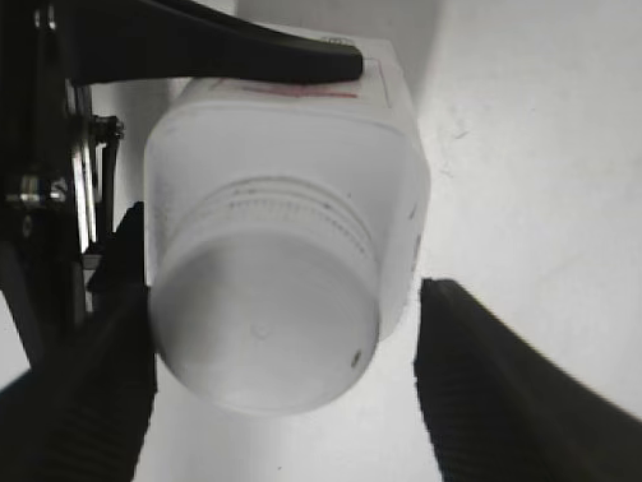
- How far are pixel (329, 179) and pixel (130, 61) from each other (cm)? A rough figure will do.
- Around 6 cm.
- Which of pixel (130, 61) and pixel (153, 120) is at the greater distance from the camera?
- Pixel (153, 120).
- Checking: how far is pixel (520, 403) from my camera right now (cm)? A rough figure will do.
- Around 8 cm.
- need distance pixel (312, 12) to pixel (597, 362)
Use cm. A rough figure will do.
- Around 17 cm.
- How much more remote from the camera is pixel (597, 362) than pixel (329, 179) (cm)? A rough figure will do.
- Around 13 cm.
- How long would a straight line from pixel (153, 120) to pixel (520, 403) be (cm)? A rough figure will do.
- Around 18 cm.
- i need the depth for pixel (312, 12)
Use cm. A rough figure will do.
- Around 20 cm.
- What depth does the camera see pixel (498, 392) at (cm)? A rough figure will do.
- Around 8 cm.
